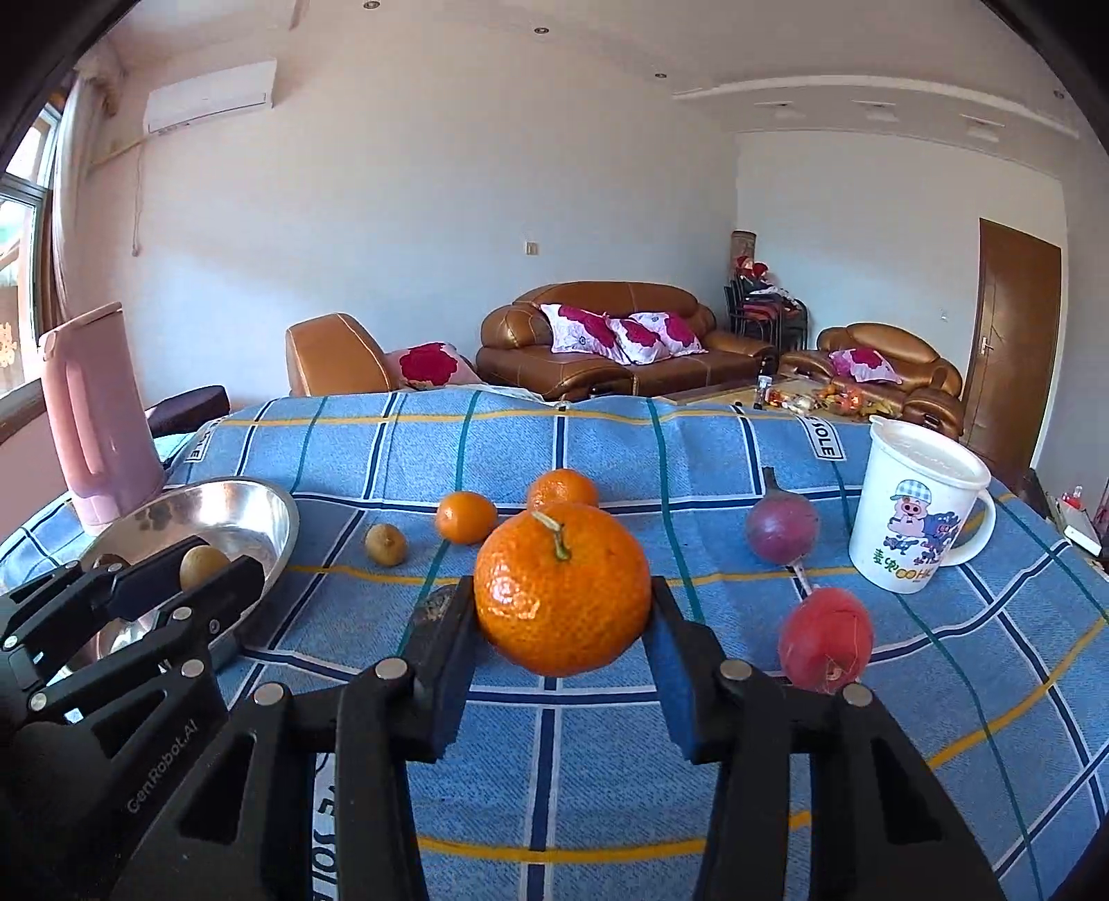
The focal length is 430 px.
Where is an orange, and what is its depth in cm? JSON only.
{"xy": [560, 576], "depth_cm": 9.2}
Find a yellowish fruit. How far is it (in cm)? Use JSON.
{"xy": [387, 545], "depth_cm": 25.0}
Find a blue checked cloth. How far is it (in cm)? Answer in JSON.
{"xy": [563, 789], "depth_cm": 13.3}
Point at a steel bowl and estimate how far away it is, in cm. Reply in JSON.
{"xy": [248, 518], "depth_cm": 27.6}
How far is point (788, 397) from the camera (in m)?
1.657
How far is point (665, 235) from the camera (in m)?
3.186
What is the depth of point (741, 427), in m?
0.328
